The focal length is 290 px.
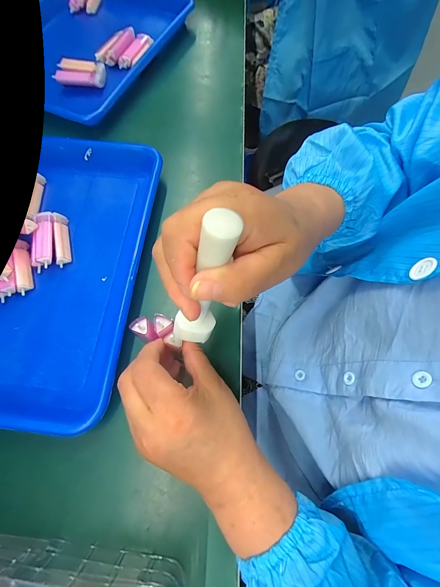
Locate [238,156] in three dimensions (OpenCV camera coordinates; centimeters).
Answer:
(2.5, -18.4, 38.3)

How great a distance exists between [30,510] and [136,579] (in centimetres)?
10.9

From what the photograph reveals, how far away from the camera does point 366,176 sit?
0.761 feet

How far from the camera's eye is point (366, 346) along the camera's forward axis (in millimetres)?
262

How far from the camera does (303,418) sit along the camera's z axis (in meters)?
0.314

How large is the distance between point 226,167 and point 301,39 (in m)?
0.574

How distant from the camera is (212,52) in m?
0.492

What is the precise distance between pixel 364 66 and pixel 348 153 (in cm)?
68.4

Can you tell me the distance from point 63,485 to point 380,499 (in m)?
0.260

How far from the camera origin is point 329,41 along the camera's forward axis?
646 mm

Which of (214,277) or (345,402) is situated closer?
(214,277)

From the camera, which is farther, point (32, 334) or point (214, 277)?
point (32, 334)

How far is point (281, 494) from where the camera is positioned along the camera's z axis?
211 mm

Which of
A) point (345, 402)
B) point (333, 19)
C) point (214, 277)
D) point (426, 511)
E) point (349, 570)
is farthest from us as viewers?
point (333, 19)

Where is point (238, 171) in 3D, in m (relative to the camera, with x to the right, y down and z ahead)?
(0.025, -0.161, 0.377)

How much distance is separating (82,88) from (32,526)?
54.6 centimetres

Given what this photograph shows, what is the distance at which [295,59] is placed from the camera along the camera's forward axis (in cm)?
72.4

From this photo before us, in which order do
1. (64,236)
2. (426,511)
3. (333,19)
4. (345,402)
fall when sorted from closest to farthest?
1. (426,511)
2. (345,402)
3. (64,236)
4. (333,19)

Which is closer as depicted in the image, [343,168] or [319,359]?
[343,168]

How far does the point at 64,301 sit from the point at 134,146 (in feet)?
0.687

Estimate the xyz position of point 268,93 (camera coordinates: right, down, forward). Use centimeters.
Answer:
(13.2, -54.5, 77.9)

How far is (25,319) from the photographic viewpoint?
301 mm

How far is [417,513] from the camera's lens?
7.28 inches
